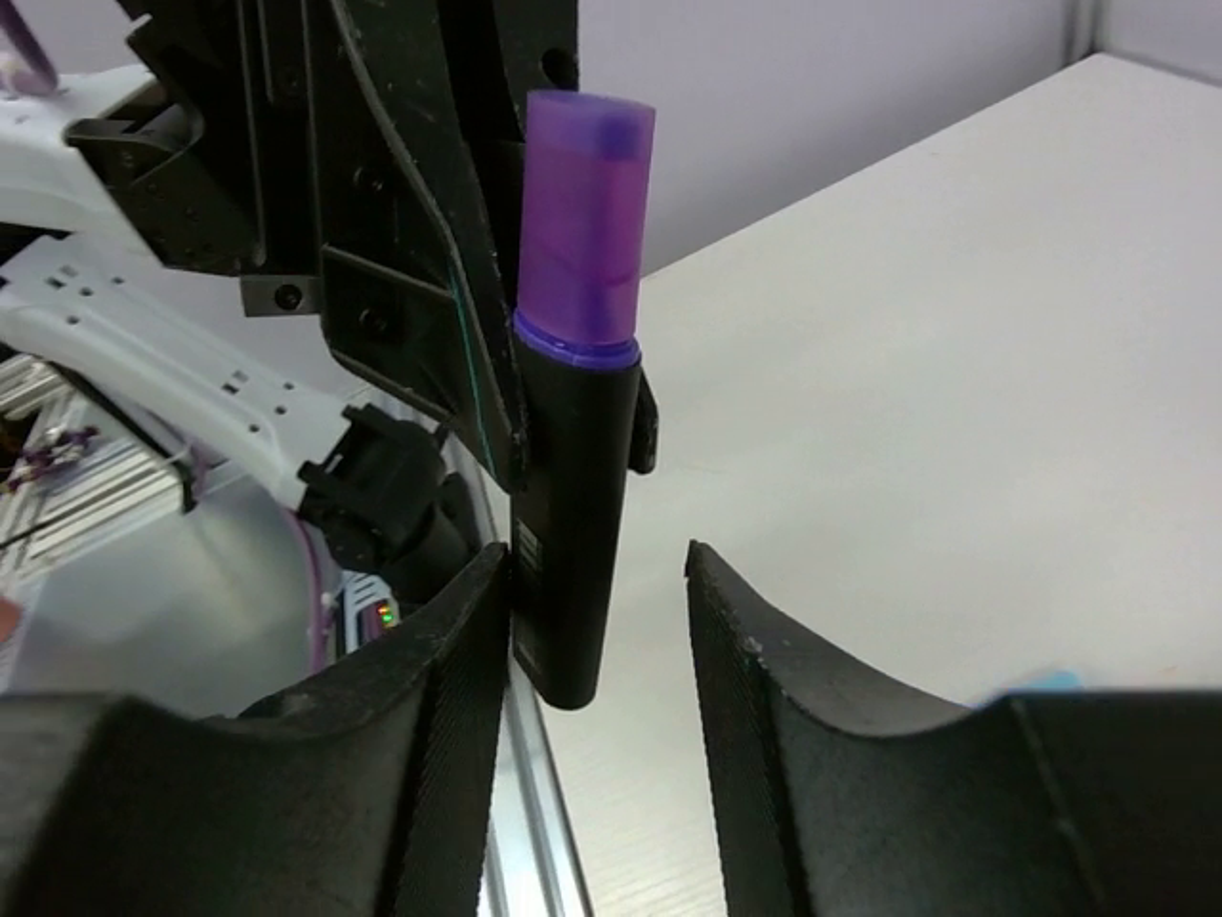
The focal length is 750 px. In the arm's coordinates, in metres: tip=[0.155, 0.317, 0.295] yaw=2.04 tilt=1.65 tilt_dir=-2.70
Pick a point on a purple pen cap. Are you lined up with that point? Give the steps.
Purple pen cap: pixel (587, 142)
Spot straight below the gripper: (597, 564)
Offset right in the image ≈ 0.026 m
Offset up in the image ≈ 0.003 m
Image right, in the arm's axes = (cos(yaw), sin(yaw)) = (cos(2.04), sin(2.04)) = (-0.452, 0.892)
Image up, in the arm's axes = (-sin(yaw), cos(yaw)) = (-0.892, -0.452)
Move = offset right × image right + offset up × image up = 0.026 × (-0.452, 0.892) + 0.003 × (-0.892, -0.452) = (-0.014, 0.022) m
Goal = tip + move = (0.155, 0.317) + (-0.014, 0.022) = (0.141, 0.339) m
Distance to move = √((-0.014)² + 0.022²) = 0.026 m
Lined up (within 0.02 m)? 0.026 ≥ 0.02, so no
